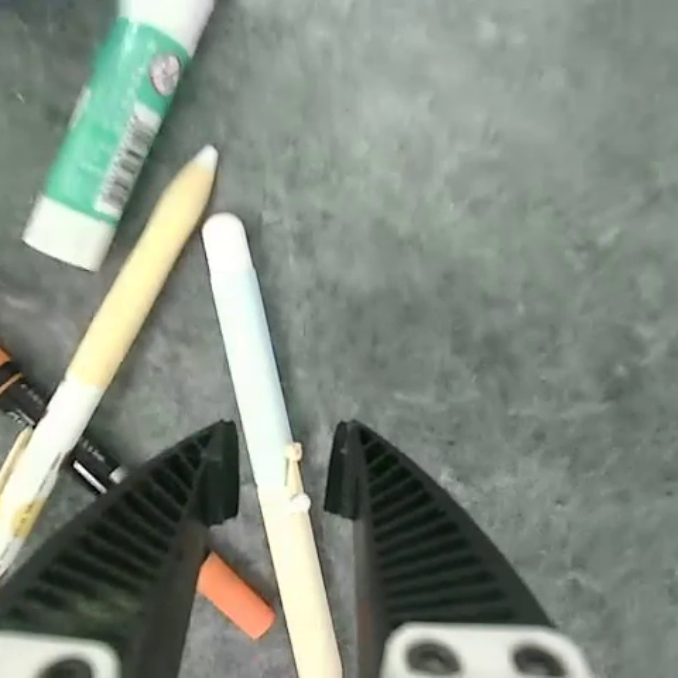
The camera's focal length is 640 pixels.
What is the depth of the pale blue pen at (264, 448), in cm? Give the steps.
True span: about 1.2 cm
Endpoints: (248, 452), (294, 442)
Span in the image = sqrt((294 - 248)^2 + (452 - 442)^2) = 47 px
Depth = focal length * true span / span in the image = 640 * 1.2 / 47 = 16.3 cm
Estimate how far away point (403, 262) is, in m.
0.17
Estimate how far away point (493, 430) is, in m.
0.17
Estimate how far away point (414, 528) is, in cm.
9.9
